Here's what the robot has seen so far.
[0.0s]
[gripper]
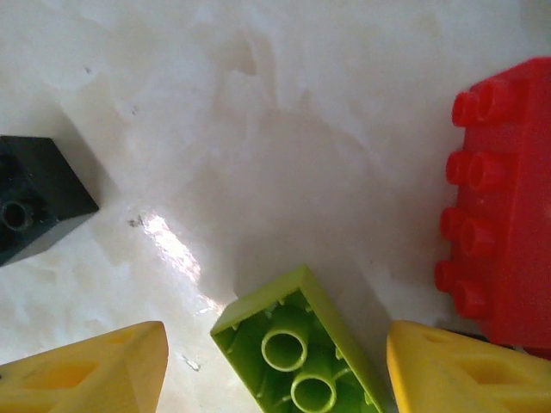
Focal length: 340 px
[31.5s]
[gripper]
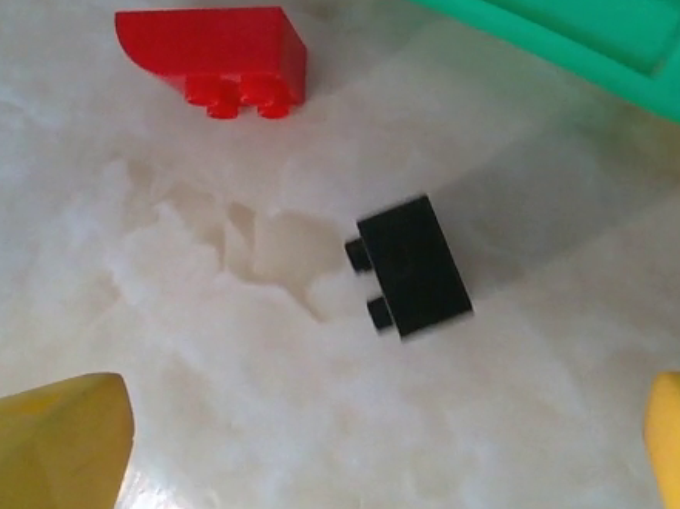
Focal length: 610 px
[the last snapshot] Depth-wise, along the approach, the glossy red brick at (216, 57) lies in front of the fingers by 91 mm.
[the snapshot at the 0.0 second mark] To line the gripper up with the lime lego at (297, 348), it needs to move 6 mm right.
